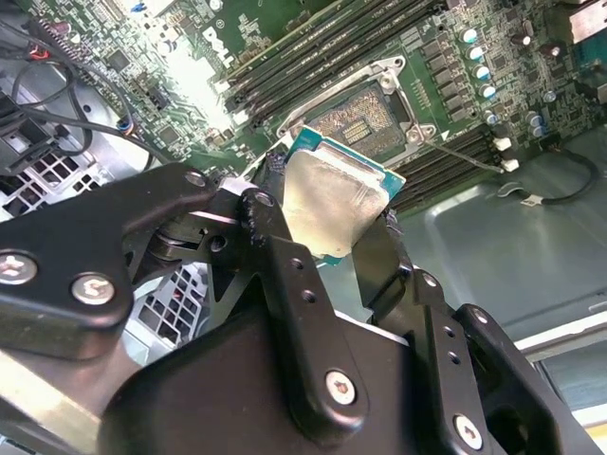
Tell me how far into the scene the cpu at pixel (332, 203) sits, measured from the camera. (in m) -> approx. 0.146 metres
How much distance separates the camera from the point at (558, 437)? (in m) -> approx. 0.080 metres
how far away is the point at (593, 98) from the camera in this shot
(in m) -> approx. 0.248 metres
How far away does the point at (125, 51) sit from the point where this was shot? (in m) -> approx. 0.252 metres
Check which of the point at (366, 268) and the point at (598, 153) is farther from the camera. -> the point at (598, 153)
